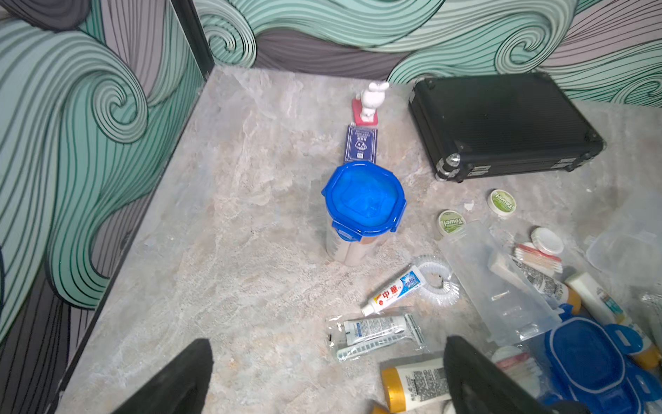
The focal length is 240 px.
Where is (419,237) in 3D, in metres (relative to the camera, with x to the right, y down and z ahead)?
(0.144, 0.048, 0.388)

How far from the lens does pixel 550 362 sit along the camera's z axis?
12.45 inches

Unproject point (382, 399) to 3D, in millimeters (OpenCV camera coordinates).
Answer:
(64, 226, 294)

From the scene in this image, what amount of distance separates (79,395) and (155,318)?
110mm

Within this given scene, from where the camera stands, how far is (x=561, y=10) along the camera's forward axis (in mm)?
448

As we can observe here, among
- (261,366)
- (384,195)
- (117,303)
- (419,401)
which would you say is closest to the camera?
(384,195)

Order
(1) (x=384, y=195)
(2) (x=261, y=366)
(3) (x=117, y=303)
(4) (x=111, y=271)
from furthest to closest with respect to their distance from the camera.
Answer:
(4) (x=111, y=271) > (3) (x=117, y=303) > (2) (x=261, y=366) > (1) (x=384, y=195)

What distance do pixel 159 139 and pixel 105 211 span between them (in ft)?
0.532

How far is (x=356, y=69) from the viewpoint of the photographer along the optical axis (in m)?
0.560

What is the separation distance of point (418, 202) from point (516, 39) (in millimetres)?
388

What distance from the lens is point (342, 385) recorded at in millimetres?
298

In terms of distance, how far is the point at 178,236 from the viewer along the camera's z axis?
37.5 cm

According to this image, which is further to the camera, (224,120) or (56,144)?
(224,120)

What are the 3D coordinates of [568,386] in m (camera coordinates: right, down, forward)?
(0.291, 0.206, 0.291)

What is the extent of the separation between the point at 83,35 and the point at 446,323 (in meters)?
0.618

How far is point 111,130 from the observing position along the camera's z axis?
1.180ft

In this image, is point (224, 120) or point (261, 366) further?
point (224, 120)

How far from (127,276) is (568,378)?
605mm

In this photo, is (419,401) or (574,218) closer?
(419,401)

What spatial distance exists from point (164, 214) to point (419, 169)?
455 millimetres

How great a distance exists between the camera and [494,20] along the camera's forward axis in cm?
46.7

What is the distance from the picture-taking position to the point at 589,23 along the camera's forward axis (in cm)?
46.0

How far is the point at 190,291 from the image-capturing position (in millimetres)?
340
